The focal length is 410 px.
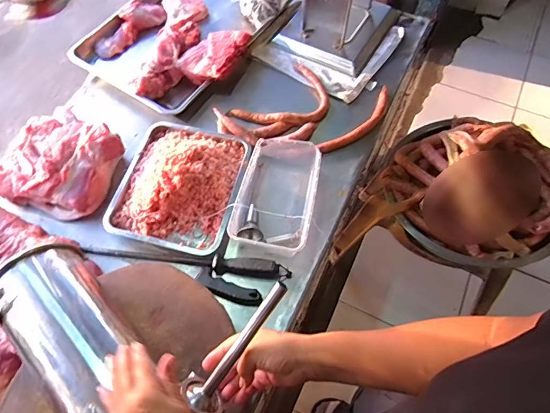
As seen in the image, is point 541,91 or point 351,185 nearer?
point 351,185

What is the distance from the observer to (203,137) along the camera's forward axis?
940mm

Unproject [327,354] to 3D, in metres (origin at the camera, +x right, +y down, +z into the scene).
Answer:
(0.061, 0.171, 0.479)

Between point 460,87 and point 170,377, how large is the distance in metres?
1.821

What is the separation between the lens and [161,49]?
3.363 feet

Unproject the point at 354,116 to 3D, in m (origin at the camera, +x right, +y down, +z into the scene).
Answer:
(0.196, -0.222, 1.027)

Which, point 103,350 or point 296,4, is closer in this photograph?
point 103,350

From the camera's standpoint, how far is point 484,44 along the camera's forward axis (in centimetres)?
195.1

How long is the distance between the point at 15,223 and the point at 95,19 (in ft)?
5.819

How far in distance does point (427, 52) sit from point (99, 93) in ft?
4.962

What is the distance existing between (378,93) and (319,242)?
1.430ft

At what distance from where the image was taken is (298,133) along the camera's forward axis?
0.975m

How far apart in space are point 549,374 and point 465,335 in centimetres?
21.5

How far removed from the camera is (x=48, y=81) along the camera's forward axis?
6.375 ft

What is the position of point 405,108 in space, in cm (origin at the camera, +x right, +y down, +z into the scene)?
(57.9, -43.7, 185.9)

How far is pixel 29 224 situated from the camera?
83.6 centimetres

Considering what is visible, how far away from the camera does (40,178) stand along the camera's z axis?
2.789ft

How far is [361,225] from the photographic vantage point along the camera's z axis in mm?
1332

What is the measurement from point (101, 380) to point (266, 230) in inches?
17.37

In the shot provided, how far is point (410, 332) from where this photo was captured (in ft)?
1.557

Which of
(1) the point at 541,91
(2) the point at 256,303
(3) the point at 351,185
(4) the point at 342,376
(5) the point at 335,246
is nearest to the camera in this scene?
(4) the point at 342,376

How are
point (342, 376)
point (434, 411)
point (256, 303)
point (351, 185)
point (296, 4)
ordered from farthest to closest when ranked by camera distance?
1. point (296, 4)
2. point (351, 185)
3. point (256, 303)
4. point (342, 376)
5. point (434, 411)

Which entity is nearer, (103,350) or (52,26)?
(103,350)
